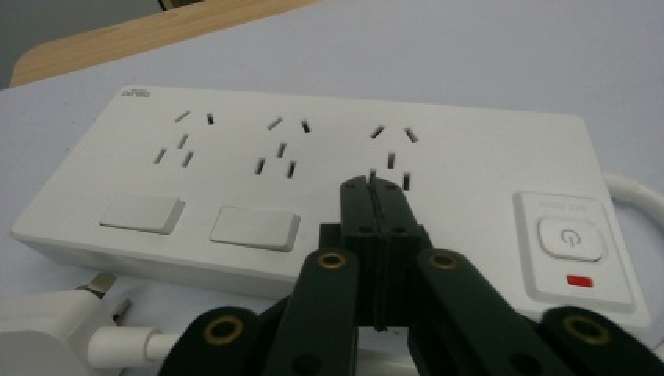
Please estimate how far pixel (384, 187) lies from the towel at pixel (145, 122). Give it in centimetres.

Not in frame

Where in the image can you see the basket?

Not in this picture

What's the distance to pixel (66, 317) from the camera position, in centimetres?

About 9.6 centimeters

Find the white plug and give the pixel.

(47, 332)

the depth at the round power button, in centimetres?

About 10.7 centimeters

